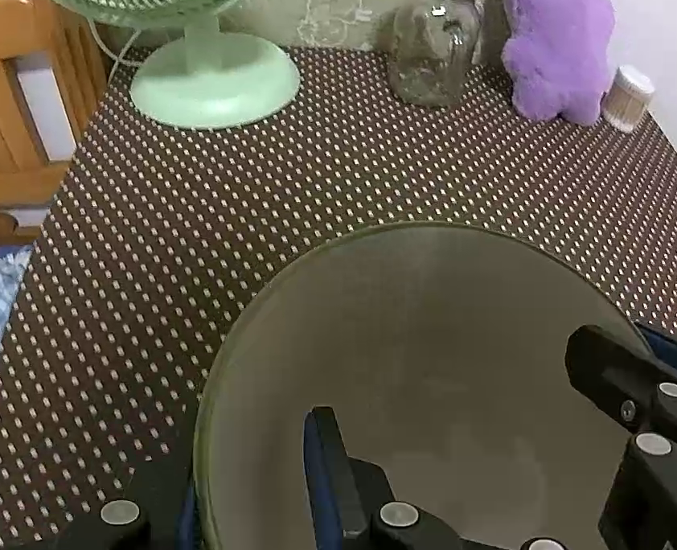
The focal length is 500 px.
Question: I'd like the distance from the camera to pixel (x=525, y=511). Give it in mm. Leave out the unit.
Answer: 138

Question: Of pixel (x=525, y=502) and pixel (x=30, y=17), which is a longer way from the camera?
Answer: pixel (x=30, y=17)

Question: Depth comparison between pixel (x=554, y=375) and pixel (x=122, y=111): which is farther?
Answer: pixel (x=122, y=111)

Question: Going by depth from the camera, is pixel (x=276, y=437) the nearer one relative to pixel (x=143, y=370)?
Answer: Yes.

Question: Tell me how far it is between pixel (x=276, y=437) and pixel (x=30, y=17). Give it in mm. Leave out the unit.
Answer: 558

